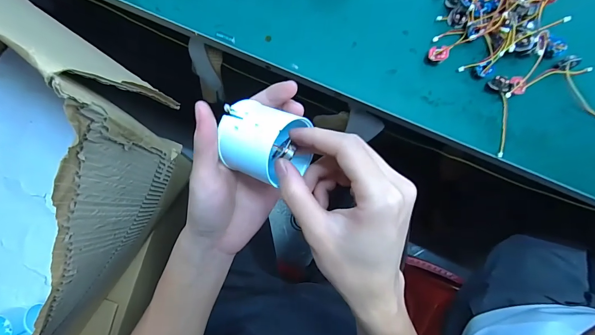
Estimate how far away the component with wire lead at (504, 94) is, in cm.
35.6
